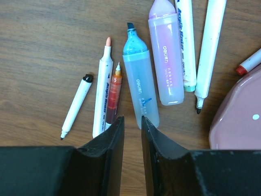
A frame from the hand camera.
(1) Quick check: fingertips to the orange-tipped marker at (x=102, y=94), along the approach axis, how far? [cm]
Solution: 2.4 cm.
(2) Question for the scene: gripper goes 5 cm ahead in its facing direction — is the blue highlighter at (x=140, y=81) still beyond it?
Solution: Nope.
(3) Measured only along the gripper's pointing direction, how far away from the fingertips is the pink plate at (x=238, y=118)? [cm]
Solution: 0.6 cm.
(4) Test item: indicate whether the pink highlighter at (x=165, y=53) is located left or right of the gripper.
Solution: Right.
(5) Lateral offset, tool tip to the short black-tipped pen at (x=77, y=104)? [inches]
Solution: Left 2.3 in.
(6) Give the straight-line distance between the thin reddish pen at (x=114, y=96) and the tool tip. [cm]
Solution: 3.0 cm.
